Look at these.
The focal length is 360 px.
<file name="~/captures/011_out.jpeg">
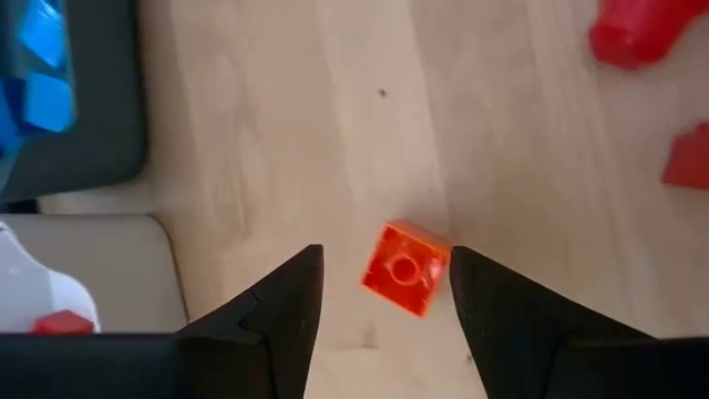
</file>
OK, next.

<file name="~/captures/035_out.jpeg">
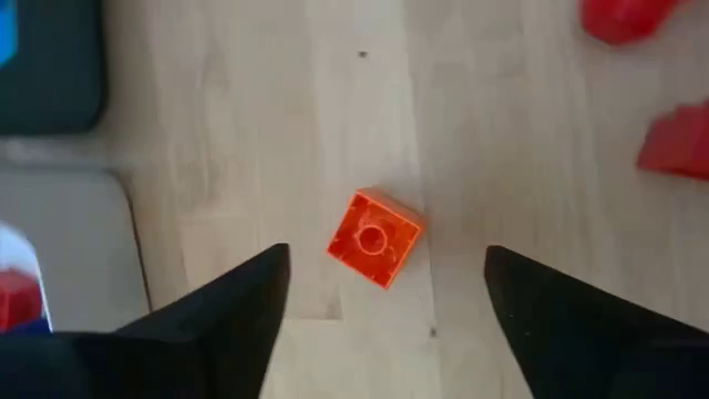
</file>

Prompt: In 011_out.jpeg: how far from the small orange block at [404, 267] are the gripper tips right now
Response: Approximately 49 millimeters

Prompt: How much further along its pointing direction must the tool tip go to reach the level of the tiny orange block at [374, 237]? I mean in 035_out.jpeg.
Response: Approximately 41 millimeters

